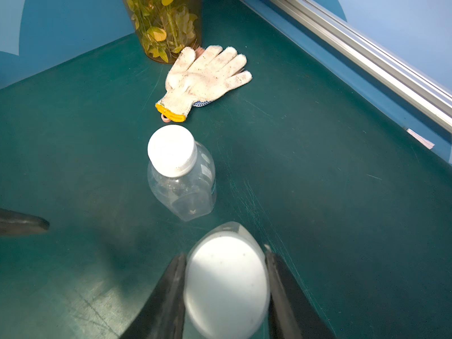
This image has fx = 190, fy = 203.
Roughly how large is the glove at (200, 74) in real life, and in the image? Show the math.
Physical size ≈ 19.5 cm
Opposite edges: (162, 97), (237, 52)
Size in pixels = √((237 - 162)² + (97 - 52)²) = 87 px
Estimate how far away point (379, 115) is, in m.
0.386
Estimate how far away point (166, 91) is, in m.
0.396
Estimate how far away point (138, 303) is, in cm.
24.9
